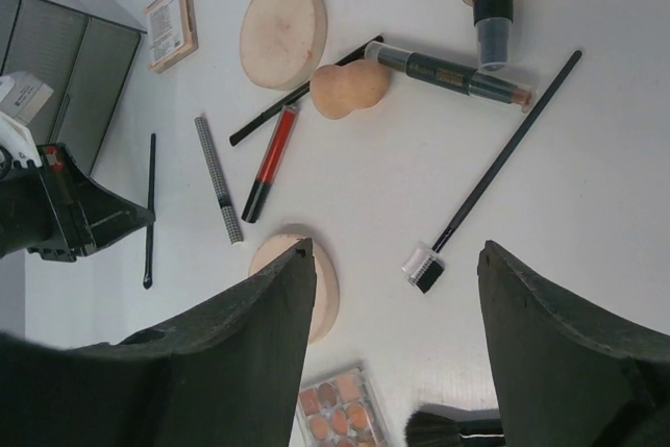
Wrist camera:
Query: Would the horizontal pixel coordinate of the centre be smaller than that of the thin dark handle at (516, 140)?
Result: yes
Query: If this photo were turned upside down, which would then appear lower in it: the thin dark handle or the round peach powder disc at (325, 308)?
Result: the thin dark handle
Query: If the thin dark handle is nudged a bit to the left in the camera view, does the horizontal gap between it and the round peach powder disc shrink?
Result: yes
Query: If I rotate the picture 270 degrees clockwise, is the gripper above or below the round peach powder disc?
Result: above
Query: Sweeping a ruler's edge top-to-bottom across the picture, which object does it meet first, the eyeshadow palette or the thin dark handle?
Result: the thin dark handle
